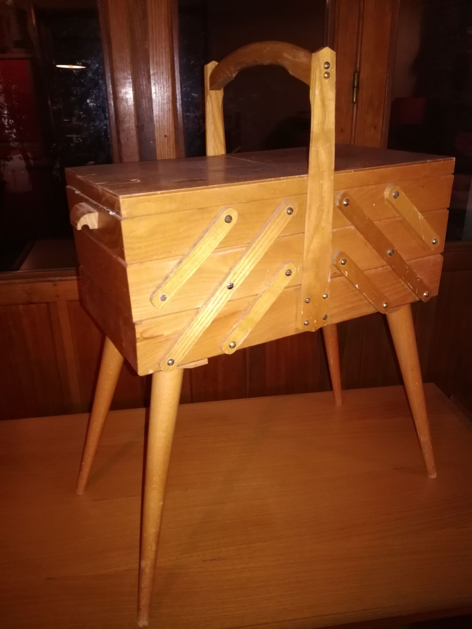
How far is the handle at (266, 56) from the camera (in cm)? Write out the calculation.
Edge pixels: (214, 67), (311, 61)
Actual size ≈ 11.5 cm
Size in pixels = √((311 − 214)² + (67 − 61)²) = 97 px
Focal length ≈ 490 px
Distance = focal length × actual size ÷ size in pixels = 490 × 11.5 ÷ 97 = 58.1 cm
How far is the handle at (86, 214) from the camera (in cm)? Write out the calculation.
Edge pixels: (69, 215), (98, 215)
Actual size ≈ 3.2 cm
Size in pixels = 98 − 69 = 29 px
Distance = focal length × actual size ÷ size in pixels = 490 × 3.2 ÷ 29 = 54.1 cm
